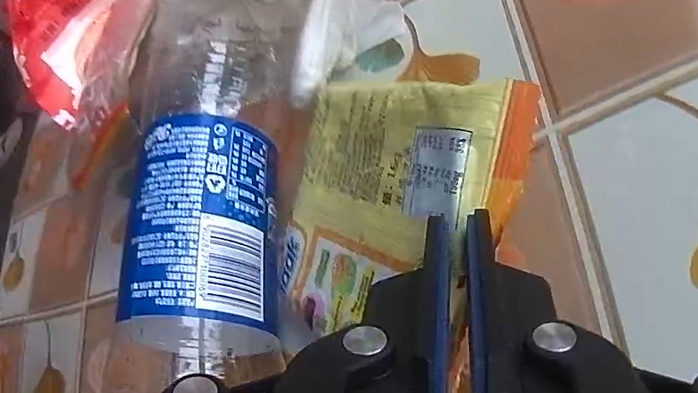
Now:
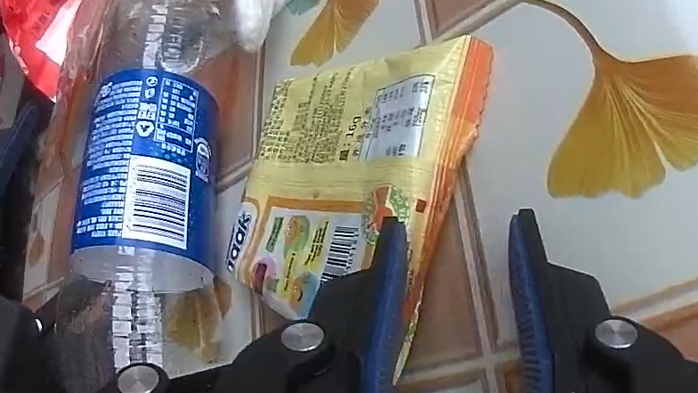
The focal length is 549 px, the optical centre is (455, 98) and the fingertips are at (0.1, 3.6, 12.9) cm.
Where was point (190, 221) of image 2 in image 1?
[265, 289]
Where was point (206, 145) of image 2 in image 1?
[275, 205]
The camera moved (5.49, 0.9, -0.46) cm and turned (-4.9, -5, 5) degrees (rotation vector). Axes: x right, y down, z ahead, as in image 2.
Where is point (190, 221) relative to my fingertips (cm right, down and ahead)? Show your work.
Match in image 1: (265, 289)
Lens distortion: too large to triangulate
Depth: about 18.2 cm
Right of the camera: about -9.7 cm
Down from the camera: about 4.5 cm
From the fingertips = (right, down, depth) - fingertips = (-9.7, 4.5, 18.2) - (0.1, 3.6, 12.9) = (-9.8, 0.9, 5.3) cm
Between the fingers? no
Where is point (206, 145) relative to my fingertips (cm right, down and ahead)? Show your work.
Match in image 1: (275, 205)
Lens distortion: too large to triangulate
Depth: about 20.6 cm
Right of the camera: about -10.1 cm
Down from the camera: about 1.9 cm
From the fingertips = (right, down, depth) - fingertips = (-10.1, 1.9, 20.6) - (0.1, 3.6, 12.9) = (-10.2, -1.7, 7.7) cm
Between the fingers? no
